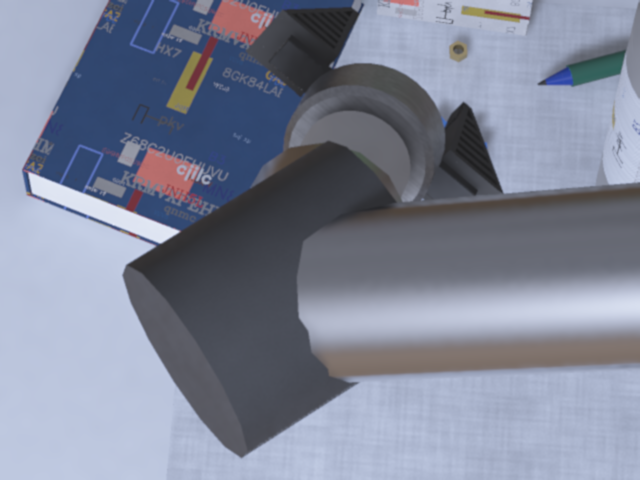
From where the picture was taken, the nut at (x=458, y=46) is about 1.6 m away.
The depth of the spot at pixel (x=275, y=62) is 1.2 m.
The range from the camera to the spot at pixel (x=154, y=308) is 1.1 m.
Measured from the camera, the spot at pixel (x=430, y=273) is 1.0 m away.
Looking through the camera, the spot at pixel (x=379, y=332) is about 1.0 m away.
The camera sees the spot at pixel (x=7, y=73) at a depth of 1.6 m.
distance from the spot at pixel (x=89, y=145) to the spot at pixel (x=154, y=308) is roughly 0.4 m
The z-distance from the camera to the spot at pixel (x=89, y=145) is 1.5 m.
